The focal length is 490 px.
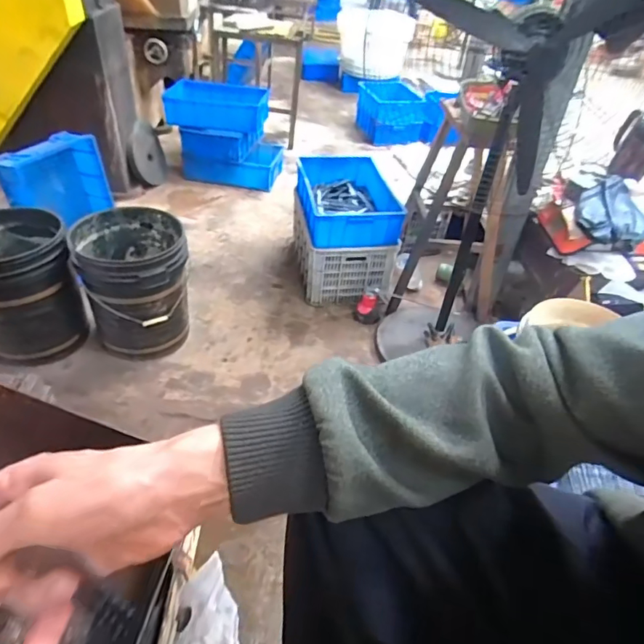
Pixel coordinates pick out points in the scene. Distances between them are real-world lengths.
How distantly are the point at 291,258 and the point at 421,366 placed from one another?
85.10 inches

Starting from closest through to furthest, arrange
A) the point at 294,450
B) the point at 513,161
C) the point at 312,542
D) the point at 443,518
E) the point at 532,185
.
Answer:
the point at 294,450 → the point at 443,518 → the point at 312,542 → the point at 513,161 → the point at 532,185

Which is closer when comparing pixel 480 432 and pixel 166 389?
pixel 480 432

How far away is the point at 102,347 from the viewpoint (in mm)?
1697

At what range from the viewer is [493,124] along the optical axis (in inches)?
59.37

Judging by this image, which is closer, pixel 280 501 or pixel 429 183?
pixel 280 501

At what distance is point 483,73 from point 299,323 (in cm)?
112.7

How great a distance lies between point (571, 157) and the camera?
7.319 feet

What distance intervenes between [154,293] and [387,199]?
47.28 inches

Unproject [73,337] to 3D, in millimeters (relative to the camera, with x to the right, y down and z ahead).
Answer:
(-877, 55, 1709)

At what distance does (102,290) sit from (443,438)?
1485 mm

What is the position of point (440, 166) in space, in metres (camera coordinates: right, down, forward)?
(0.561, -0.733, 2.291)

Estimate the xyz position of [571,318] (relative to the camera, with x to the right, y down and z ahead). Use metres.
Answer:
(0.369, -0.006, 0.718)

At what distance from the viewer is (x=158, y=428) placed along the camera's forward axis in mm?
1510

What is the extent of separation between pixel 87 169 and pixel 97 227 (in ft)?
1.59

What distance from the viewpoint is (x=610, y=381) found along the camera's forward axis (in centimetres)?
26.4

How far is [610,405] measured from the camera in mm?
264

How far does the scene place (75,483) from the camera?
9.88 inches

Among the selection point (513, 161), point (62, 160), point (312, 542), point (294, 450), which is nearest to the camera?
point (294, 450)

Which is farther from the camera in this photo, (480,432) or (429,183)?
(429,183)

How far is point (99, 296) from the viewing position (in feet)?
5.14

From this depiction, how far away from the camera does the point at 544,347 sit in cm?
31.4

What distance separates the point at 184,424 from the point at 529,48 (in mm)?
1363
